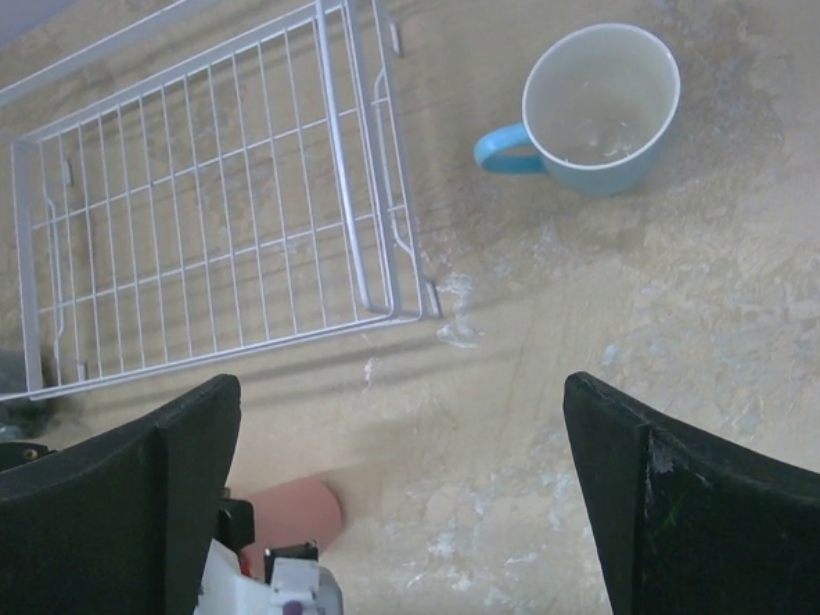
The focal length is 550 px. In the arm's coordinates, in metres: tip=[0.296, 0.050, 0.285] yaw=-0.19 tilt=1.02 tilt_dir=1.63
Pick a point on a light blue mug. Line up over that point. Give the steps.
Light blue mug: at (603, 104)
Where the gripper would land: (539, 377)
Offset right in the picture ≈ 0.052 m
Offset up in the picture ≈ 0.187 m
Picture right, in the arm's axes = (cos(yaw), sin(yaw)) = (cos(-0.19), sin(-0.19)) = (0.982, -0.189)
Picture up, in the arm's axes = (-sin(yaw), cos(yaw)) = (0.189, 0.982)
Move = offset right · picture right + offset up · picture up = 0.052 · (0.982, -0.189) + 0.187 · (0.189, 0.982) = (0.086, 0.174) m
Target = tip + move = (0.296, 0.050) + (0.086, 0.174) = (0.382, 0.224) m
Distance to move = √(0.086² + 0.174²) = 0.194 m
Already lined up (within 0.02 m)? 0.194 ≥ 0.02, so no
